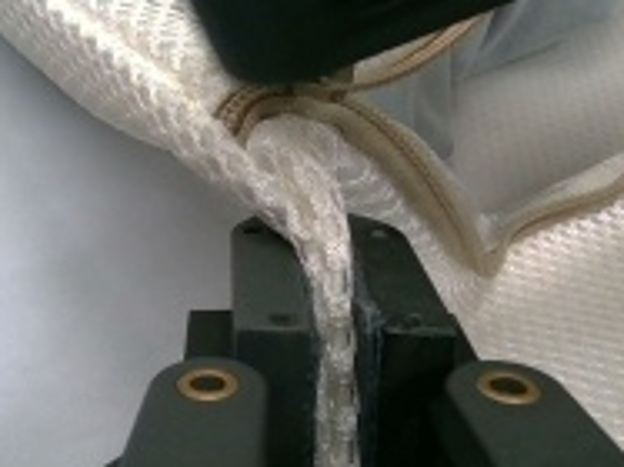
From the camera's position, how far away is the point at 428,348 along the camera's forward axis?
0.257 feet

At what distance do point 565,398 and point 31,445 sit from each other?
9.7 cm

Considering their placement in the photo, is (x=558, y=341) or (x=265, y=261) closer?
(x=265, y=261)

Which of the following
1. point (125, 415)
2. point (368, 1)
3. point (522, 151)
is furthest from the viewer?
point (522, 151)

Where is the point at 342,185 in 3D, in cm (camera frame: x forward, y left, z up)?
(10.3, -0.4, 0.7)

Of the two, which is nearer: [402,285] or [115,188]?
[402,285]

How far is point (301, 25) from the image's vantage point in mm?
77

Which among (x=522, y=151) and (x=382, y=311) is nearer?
(x=382, y=311)

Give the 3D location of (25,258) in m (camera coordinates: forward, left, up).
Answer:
(0.152, 0.063, -0.005)

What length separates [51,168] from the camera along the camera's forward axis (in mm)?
168

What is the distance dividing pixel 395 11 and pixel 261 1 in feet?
0.05

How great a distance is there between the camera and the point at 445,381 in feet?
0.24

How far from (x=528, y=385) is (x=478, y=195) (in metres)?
0.11

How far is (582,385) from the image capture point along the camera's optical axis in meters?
0.14

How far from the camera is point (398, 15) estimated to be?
0.255ft

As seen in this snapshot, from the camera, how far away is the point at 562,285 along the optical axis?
164mm

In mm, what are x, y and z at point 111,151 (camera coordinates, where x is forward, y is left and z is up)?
(175, 49, 20)

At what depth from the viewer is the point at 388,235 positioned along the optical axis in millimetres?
98

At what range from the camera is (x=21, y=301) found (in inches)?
5.74

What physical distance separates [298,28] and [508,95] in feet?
0.46

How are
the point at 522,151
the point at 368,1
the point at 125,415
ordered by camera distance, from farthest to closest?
the point at 522,151 → the point at 125,415 → the point at 368,1

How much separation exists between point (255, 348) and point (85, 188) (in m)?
0.10
